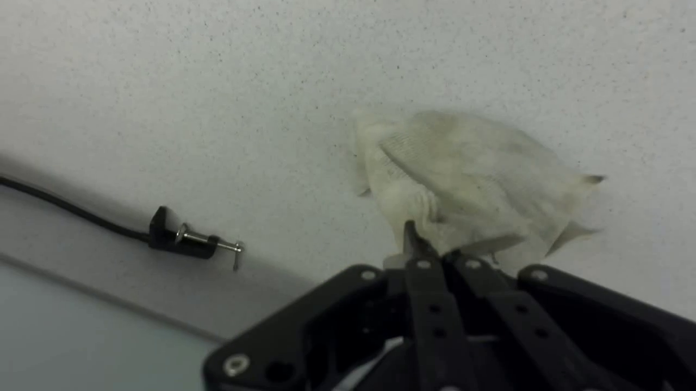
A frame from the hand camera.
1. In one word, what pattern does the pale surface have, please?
Speckled
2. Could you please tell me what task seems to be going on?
The gripper seems to be grasping or handling a crumpled cloth.
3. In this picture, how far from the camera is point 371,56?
about 0.373 meters
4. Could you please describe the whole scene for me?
A black gripper is reaching down to a crumpled, off-white cloth on a pale, speckled surface. To the left, a small black clamp with a metal screw is attached to a dark cable or flexible arm. The surface's edge runs across the lower left of the view.
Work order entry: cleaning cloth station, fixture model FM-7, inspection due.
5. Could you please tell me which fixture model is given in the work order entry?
The fixture model given is FM-7.
